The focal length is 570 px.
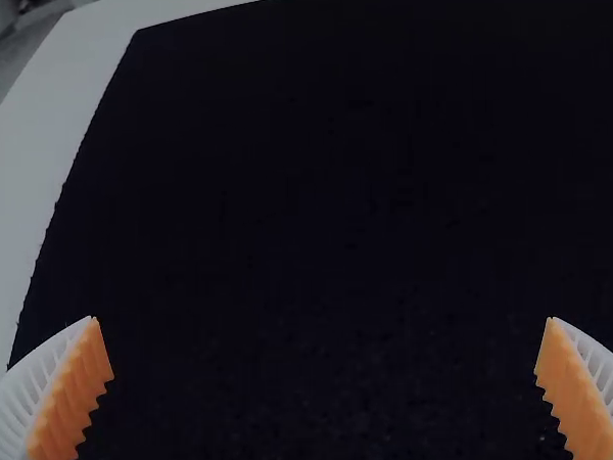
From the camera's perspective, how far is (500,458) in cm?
23.2

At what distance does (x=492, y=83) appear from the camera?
0.43m

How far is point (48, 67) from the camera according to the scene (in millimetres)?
678

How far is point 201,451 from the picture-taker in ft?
0.86

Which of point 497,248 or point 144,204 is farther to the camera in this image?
point 144,204

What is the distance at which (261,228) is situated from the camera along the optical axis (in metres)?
0.36

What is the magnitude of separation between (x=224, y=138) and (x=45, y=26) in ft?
11.37

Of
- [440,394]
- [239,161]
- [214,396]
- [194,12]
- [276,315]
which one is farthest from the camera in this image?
[194,12]

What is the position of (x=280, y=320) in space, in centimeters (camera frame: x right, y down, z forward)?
(-1.5, 5.0, 31.1)

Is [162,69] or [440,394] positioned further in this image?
[162,69]

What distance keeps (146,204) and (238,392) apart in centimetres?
17.6

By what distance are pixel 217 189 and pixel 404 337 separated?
17.8cm

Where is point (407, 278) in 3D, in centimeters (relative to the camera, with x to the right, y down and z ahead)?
(5.7, 2.7, 31.4)

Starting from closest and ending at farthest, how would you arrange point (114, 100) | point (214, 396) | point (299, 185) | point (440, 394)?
point (440, 394) → point (214, 396) → point (299, 185) → point (114, 100)

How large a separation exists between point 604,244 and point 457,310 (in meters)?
0.11

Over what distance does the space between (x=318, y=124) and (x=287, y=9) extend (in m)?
0.23

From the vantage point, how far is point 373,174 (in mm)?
377

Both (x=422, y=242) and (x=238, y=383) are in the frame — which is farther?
(x=422, y=242)

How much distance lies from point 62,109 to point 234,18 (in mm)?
223

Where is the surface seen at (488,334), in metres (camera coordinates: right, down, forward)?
(0.095, 0.055, 0.279)

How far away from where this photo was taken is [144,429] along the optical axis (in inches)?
10.89

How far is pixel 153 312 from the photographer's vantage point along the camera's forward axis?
0.33m

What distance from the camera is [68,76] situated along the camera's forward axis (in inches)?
24.89
